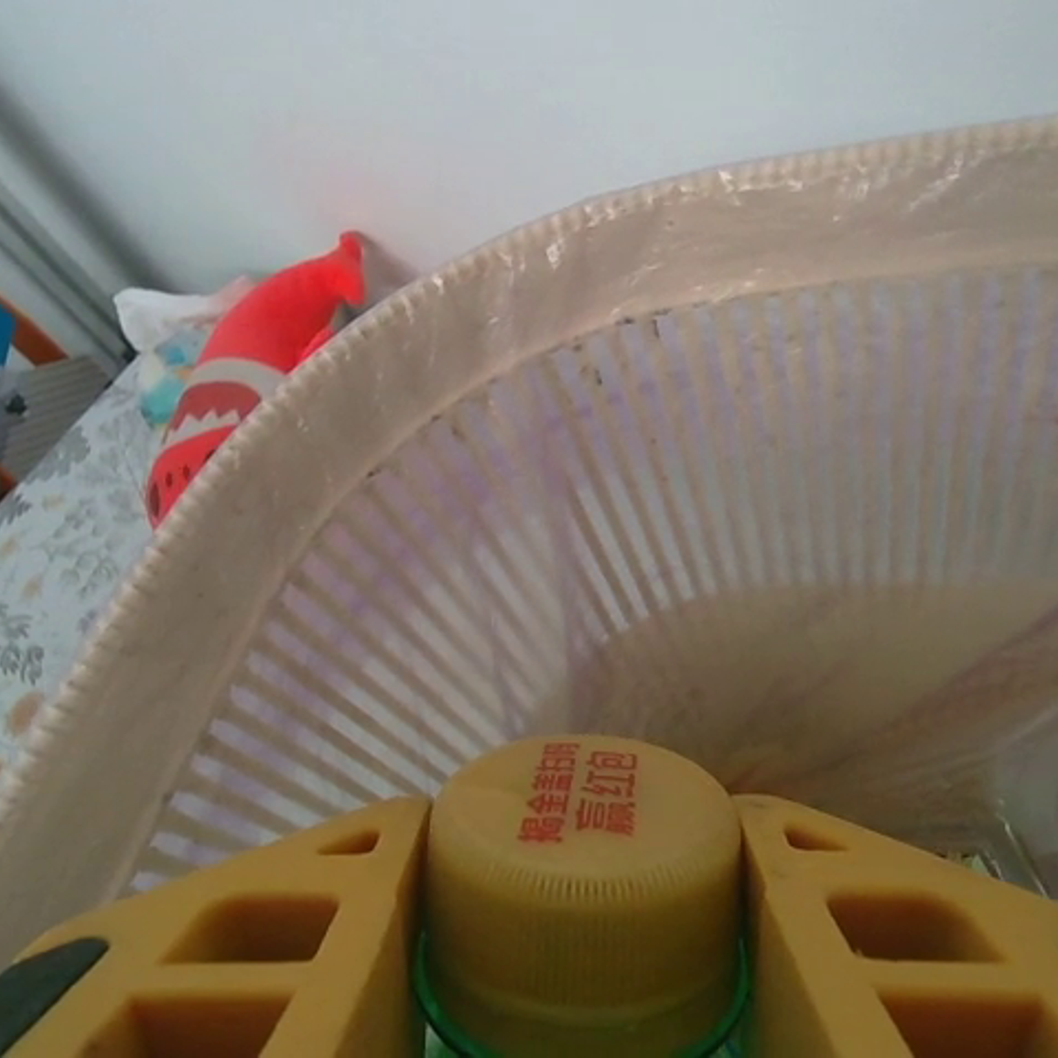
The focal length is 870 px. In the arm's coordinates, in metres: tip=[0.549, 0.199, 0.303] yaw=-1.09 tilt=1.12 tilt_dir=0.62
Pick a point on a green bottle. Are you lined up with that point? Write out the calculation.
Green bottle: pixel (580, 860)
Where the gripper would land if lowered vertically: (583, 843)
Gap right in the picture ≈ 0.005 m
Gap up in the picture ≈ -0.008 m
Picture right, in the arm's axes = (cos(yaw), sin(yaw)) = (cos(-1.09), sin(-1.09)) = (0.462, -0.887)
Picture up, in the arm's axes = (-sin(yaw), cos(yaw)) = (0.887, 0.462)
Move = gap right × picture right + gap up × picture up = 0.005 × (0.462, -0.887) + (-0.008) × (0.887, 0.462) = (-0.005, -0.008) m
Target = tip + move = (0.549, 0.199) + (-0.005, -0.008) = (0.544, 0.191) m
Distance to move = √((-0.005)² + (-0.008)²) = 0.009 m
Lined up (within 0.02 m)? 0.009 < 0.02, so yes
